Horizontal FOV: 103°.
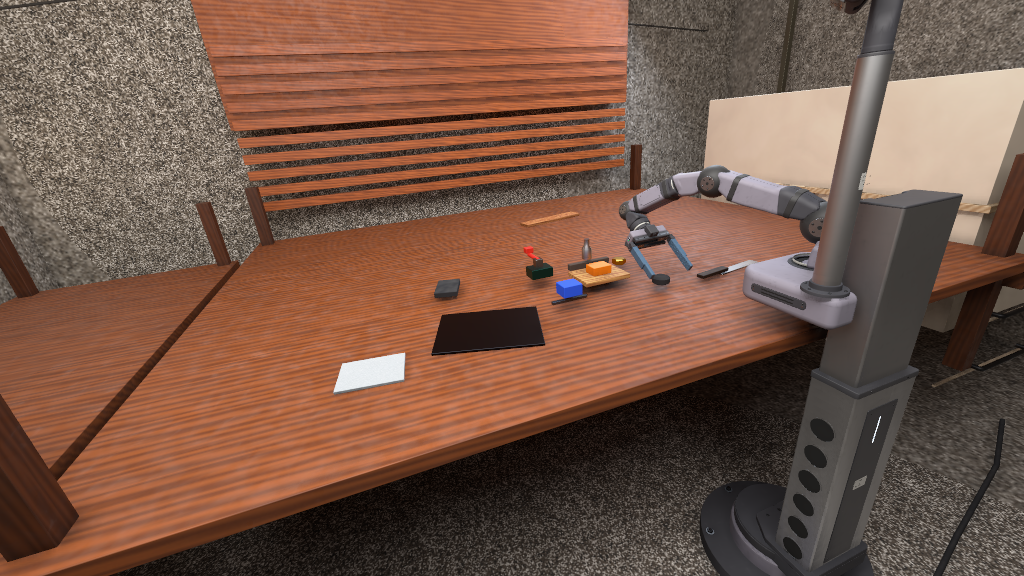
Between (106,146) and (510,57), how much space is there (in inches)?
96.68

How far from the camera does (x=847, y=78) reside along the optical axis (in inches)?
109.81

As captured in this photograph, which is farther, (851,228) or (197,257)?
(197,257)

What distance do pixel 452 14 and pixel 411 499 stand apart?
108.03 inches

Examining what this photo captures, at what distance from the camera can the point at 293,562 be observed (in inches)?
57.72

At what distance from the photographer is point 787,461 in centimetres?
170.6

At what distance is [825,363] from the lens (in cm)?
100.1

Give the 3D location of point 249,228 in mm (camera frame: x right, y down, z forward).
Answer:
(-1733, -393, 2715)

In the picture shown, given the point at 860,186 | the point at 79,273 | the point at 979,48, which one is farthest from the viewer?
the point at 79,273

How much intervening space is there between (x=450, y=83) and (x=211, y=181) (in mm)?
1624

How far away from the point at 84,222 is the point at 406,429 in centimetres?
287.4

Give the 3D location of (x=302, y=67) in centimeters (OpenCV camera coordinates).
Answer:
(-122.1, -128.6, 239.7)

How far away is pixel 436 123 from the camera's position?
2.75m

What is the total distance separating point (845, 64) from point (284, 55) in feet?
11.79

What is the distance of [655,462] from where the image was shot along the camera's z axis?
5.759ft

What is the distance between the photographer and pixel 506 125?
2914 millimetres

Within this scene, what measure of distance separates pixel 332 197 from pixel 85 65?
1.36 m

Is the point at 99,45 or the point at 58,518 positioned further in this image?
the point at 99,45

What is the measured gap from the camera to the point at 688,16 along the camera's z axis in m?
3.31

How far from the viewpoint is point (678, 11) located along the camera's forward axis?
3268mm

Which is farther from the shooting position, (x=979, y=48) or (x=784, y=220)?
(x=979, y=48)

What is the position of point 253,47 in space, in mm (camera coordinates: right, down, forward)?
(-1440, -1340, 2290)

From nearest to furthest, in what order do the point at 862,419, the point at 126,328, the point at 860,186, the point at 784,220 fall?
1. the point at 860,186
2. the point at 862,419
3. the point at 126,328
4. the point at 784,220
